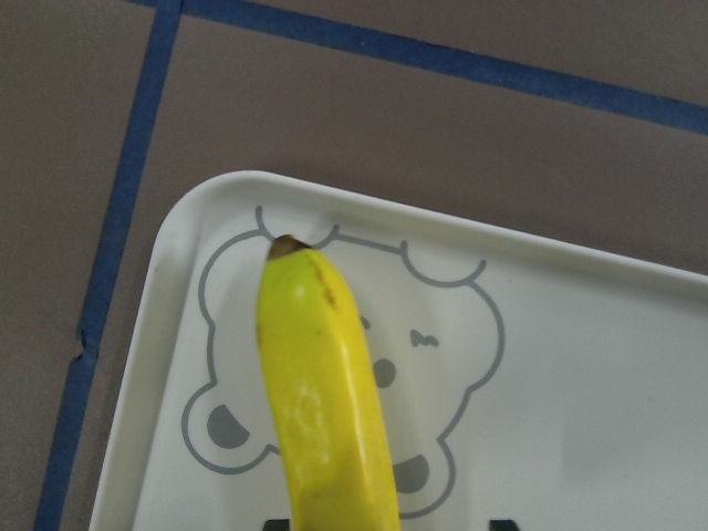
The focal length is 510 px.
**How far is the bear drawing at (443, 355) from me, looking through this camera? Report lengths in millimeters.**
186 millimeters

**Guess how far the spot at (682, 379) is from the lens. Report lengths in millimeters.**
181 millimeters

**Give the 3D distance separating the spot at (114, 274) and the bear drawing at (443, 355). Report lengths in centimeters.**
12.6 centimeters

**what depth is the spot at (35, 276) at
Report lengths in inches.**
7.7 inches

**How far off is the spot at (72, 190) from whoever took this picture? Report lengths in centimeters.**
19.5 centimeters

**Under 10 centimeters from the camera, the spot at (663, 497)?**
No

